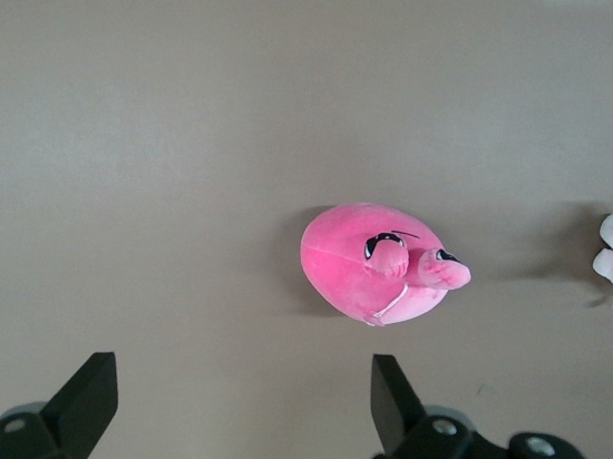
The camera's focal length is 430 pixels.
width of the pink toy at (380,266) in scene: 17.2cm.
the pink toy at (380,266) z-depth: 44.1cm.
